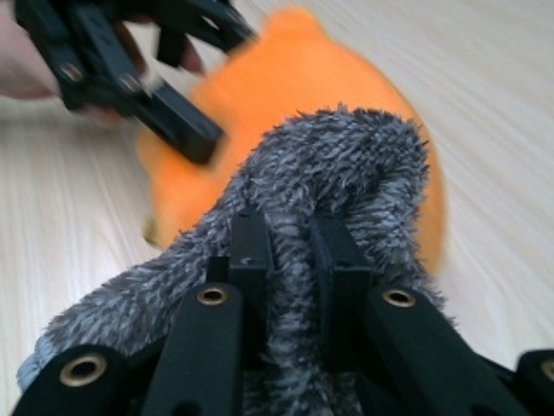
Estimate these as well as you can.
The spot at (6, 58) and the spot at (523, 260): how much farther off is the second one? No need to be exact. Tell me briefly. 32 mm farther.
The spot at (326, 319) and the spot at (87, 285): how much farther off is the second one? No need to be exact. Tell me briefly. 127 mm farther.
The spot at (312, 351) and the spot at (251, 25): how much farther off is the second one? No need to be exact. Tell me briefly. 309 mm farther.
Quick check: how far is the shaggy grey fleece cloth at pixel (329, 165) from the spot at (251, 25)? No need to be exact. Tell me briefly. Straight line: 347 mm.
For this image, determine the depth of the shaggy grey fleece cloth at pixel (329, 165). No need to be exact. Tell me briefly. It's roughly 90 mm from the lens.
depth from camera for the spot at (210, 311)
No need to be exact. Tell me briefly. Approximately 62 mm.
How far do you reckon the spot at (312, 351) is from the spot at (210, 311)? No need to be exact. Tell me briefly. Roughly 26 mm.
